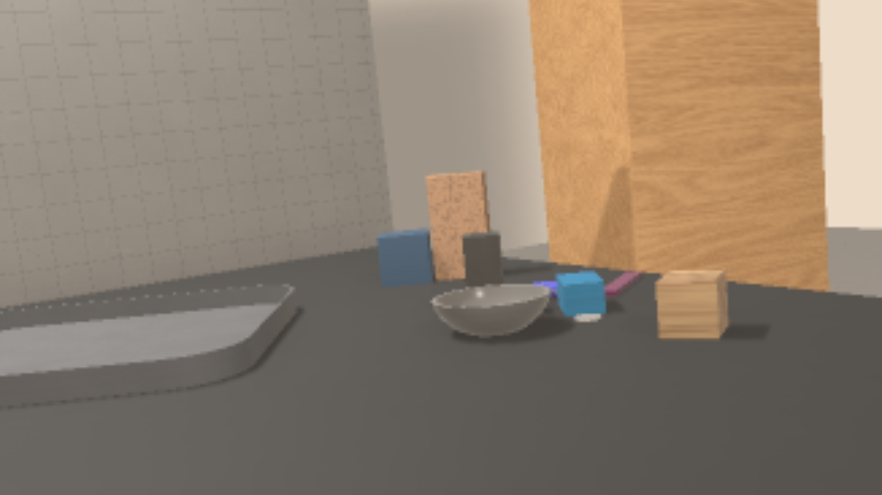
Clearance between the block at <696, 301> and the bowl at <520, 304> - 8.9 centimeters
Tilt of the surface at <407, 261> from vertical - 0 degrees
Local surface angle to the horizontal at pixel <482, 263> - 90 degrees
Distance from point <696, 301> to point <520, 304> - 12.7 centimeters
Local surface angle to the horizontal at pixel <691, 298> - 90 degrees
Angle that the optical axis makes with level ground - 7 degrees
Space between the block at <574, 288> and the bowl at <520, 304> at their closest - 1.7 centimeters
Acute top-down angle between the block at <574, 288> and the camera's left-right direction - 89 degrees
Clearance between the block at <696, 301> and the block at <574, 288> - 7.9 centimeters
